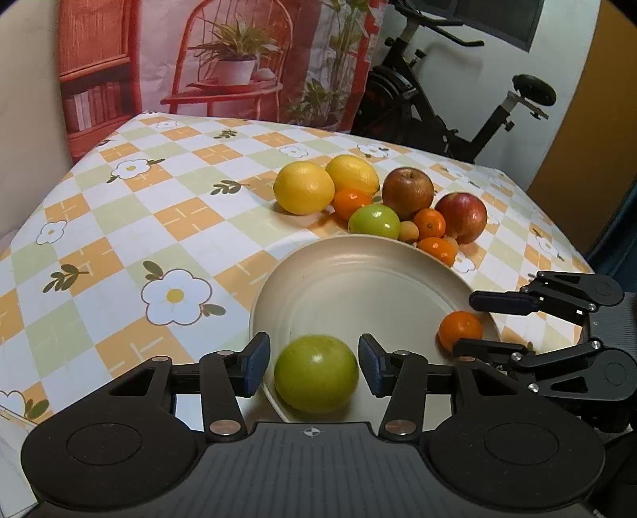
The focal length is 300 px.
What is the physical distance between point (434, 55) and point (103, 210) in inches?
66.29

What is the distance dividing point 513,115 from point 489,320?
1.443 m

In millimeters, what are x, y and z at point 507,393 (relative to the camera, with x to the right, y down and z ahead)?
(55, 35, 66)

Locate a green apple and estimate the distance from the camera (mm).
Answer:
[317,375], 144 mm

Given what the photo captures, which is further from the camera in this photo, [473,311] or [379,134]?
[379,134]

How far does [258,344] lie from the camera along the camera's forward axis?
0.422 feet

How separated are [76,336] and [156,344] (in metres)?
0.069

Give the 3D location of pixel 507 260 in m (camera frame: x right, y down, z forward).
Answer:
(0.261, -0.012, 0.338)

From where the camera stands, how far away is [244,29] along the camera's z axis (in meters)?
0.661

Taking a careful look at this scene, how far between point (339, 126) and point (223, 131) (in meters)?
1.009

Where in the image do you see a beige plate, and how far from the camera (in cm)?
[358,287], 24.6 cm

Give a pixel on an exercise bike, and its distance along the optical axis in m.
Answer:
(425, 107), 1.167 m

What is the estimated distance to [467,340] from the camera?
0.622 ft

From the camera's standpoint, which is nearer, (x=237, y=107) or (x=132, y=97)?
(x=132, y=97)

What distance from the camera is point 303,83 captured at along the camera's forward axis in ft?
3.221

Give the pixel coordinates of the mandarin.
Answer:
(460, 331)

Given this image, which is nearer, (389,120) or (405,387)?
(405,387)

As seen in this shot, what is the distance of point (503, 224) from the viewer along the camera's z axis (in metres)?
0.409

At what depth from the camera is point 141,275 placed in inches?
8.55

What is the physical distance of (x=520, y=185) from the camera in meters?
1.223

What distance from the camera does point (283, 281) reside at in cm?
21.5
